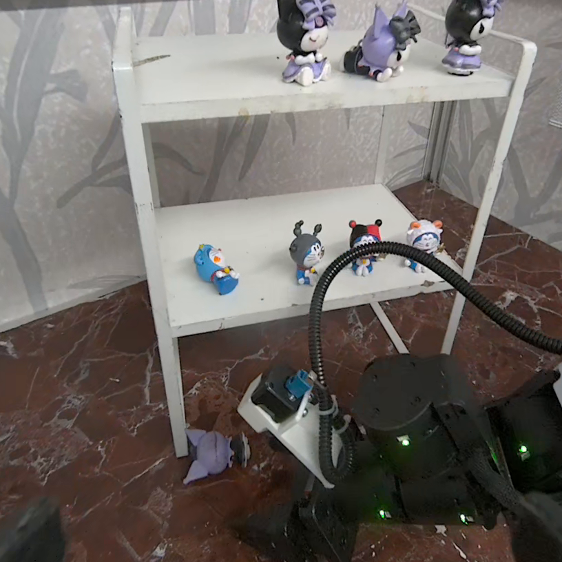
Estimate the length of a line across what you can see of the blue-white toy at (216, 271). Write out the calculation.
Physical span ≈ 4.7 cm
Opposite edges: (198, 248), (231, 290)
Span in the image = √((231 - 198)² + (290 - 248)²) = 53 px
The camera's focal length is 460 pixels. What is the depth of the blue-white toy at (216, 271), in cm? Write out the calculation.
Distance = focal length · physical span / span in the image = 460 · 4.7 / 53 = 40.8 cm
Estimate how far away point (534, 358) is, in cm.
59.0
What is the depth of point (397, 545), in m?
0.411
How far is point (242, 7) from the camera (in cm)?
65.4
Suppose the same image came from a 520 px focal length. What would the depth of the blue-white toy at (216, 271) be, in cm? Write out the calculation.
Distance = focal length · physical span / span in the image = 520 · 4.7 / 53 = 46.1 cm
